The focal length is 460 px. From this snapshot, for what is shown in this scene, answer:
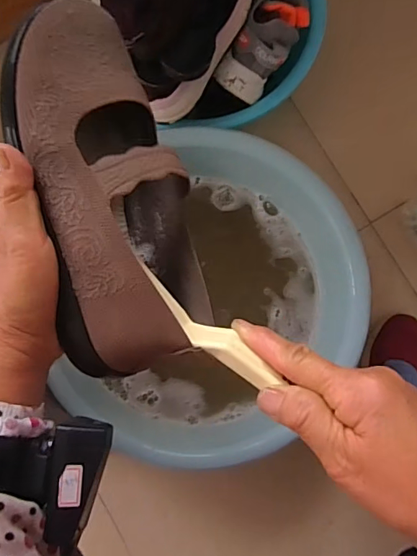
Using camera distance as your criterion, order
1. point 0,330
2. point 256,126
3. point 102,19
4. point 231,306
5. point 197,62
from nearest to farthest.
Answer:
point 0,330 < point 102,19 < point 197,62 < point 231,306 < point 256,126

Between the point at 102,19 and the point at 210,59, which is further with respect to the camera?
the point at 210,59

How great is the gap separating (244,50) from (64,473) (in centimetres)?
57.1

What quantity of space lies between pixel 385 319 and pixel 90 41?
24.31 inches

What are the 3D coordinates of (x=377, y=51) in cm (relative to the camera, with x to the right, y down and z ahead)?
(37.5, -50.4, 109.2)

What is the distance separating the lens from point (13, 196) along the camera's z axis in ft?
0.85

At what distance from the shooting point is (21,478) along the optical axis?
257 millimetres

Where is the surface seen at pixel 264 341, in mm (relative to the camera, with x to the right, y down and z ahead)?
(32, 39, 275)

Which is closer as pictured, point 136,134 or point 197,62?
point 136,134

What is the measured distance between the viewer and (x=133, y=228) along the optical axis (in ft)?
1.08

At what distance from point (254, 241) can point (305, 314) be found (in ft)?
0.44

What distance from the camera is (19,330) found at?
264mm

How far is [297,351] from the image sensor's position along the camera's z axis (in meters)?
0.27

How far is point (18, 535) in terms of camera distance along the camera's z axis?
0.24 meters

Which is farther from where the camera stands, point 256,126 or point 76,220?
point 256,126

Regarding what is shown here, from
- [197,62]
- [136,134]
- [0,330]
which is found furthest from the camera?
[197,62]

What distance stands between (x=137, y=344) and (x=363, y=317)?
410mm

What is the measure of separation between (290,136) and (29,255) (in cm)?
66.0

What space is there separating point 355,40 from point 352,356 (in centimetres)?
80.0

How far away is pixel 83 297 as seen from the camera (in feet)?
0.90

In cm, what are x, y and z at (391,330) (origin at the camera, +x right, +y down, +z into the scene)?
(28.7, 8.6, 74.7)

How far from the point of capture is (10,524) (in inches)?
9.47

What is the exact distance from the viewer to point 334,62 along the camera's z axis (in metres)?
1.10
